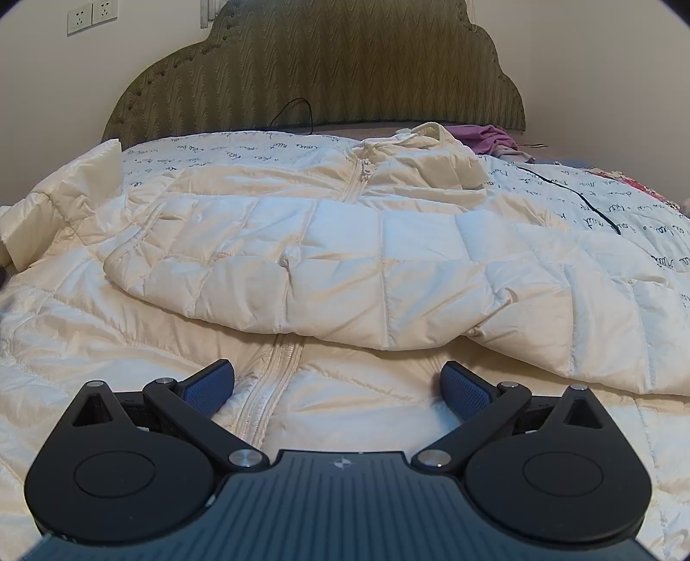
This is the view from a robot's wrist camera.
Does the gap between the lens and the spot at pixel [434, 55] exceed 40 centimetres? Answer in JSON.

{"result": true}

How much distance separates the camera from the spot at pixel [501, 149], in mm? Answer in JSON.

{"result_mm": 719}

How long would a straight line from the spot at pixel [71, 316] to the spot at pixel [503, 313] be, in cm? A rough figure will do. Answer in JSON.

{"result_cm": 25}

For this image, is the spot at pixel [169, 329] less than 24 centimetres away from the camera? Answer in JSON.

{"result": true}

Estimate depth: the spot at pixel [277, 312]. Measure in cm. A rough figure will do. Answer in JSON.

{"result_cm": 15}

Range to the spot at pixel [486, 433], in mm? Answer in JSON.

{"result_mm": 64}

